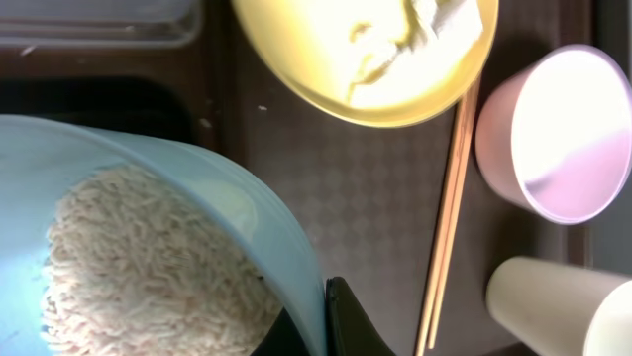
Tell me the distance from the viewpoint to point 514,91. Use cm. 21.2cm
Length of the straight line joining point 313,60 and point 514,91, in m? 0.136m
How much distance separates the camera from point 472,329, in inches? 10.3in
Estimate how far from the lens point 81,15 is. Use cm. 16.8cm
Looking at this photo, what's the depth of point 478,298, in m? 0.262m
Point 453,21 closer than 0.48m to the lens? Yes
